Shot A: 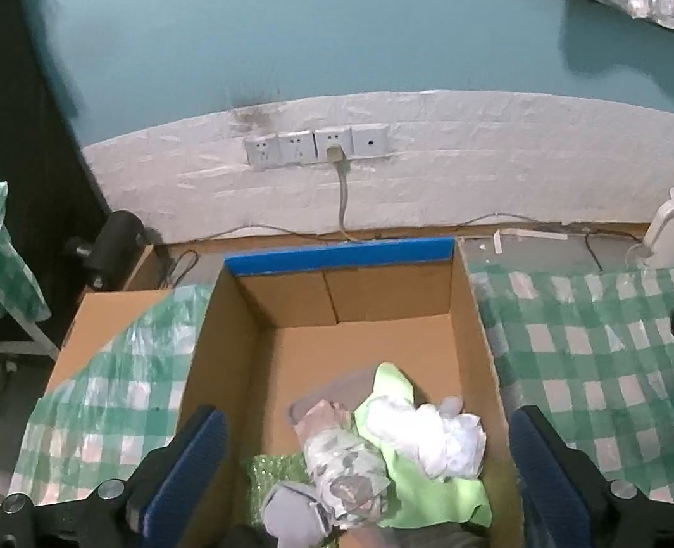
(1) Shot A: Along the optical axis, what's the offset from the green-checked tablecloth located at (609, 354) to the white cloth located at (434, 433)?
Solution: Something like -109 millimeters.
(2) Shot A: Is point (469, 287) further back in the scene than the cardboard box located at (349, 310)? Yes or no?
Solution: No
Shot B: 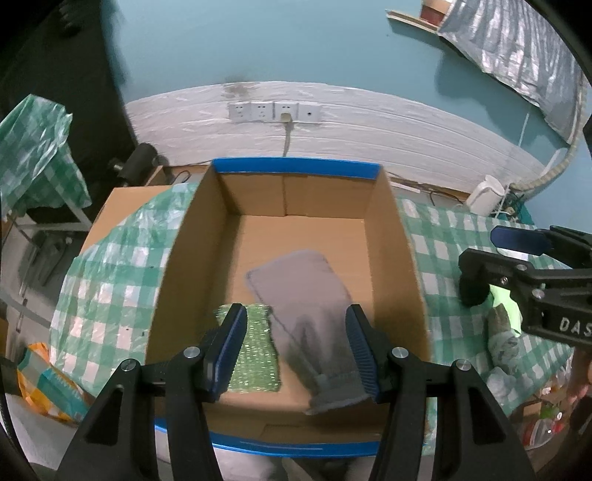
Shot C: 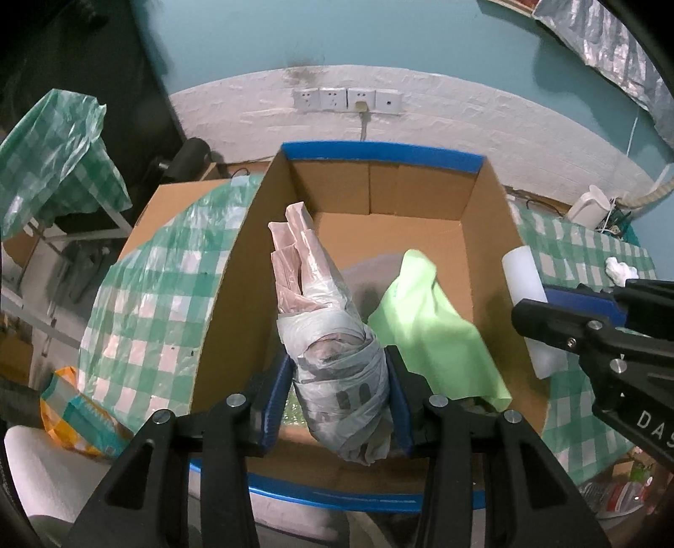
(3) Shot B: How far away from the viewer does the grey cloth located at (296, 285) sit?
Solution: 270 millimeters, roughly.
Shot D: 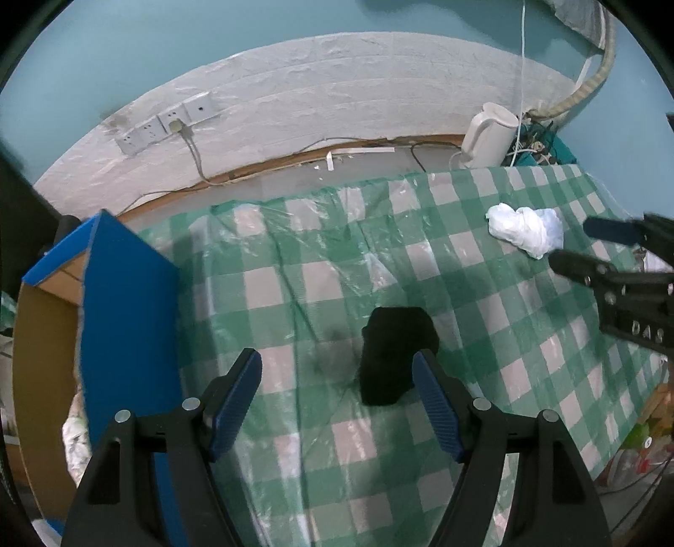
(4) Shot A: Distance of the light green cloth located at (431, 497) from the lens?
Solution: The depth is 240 millimeters.
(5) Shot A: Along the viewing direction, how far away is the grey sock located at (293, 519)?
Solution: The grey sock located at (293, 519) sits about 247 millimeters away.
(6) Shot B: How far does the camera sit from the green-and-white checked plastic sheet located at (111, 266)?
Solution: Roughly 294 millimeters.
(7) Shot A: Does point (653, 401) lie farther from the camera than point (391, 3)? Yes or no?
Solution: No
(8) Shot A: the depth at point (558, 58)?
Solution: It's about 648 millimeters away.
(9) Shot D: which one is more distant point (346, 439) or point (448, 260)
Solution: The farther one is point (448, 260).
